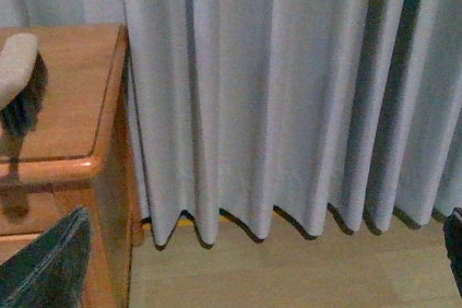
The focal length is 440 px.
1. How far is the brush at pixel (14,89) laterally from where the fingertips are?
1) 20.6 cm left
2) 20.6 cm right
1
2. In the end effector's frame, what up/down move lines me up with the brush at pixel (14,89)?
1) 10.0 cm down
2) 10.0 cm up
1
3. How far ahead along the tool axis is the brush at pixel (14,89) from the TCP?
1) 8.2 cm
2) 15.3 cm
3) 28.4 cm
3
